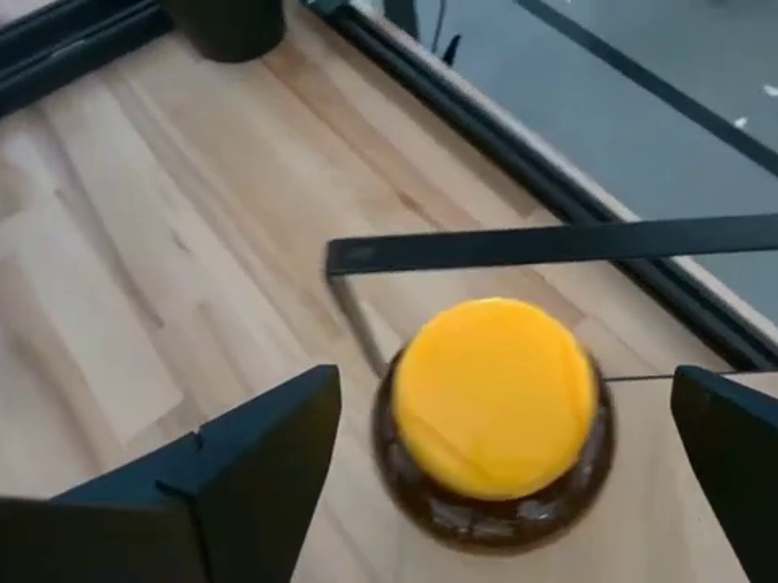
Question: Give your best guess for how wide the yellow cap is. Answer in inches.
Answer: 1.7 inches.

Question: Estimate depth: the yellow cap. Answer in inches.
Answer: 4.5 inches.

